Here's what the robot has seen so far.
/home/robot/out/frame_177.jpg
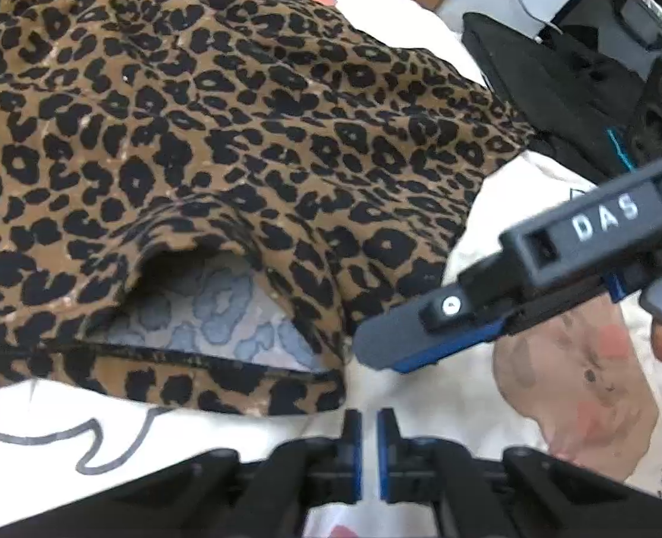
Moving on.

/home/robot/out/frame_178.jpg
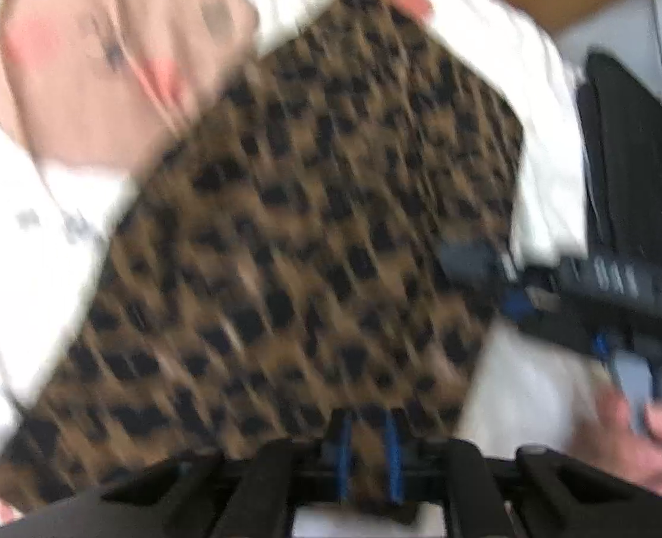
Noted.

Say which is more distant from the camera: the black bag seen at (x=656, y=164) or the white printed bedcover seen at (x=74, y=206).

the black bag

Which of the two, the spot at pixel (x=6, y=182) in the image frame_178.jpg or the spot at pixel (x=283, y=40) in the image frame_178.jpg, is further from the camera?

the spot at pixel (x=283, y=40) in the image frame_178.jpg

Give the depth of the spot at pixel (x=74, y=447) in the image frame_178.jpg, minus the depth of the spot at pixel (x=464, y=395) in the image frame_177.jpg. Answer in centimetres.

-7.1 centimeters

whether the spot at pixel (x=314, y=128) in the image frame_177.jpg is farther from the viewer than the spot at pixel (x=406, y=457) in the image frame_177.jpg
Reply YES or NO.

YES

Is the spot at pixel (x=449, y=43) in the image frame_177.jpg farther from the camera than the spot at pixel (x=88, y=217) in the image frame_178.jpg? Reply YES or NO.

YES

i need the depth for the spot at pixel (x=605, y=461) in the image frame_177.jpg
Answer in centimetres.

around 23.9 centimeters

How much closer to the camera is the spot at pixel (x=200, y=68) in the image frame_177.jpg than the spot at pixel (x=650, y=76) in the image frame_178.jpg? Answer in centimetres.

15.0 centimeters

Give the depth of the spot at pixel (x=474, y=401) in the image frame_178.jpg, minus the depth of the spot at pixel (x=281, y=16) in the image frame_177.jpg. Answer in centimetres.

-6.2 centimeters

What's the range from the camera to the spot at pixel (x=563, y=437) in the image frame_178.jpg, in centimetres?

around 27.3 centimeters

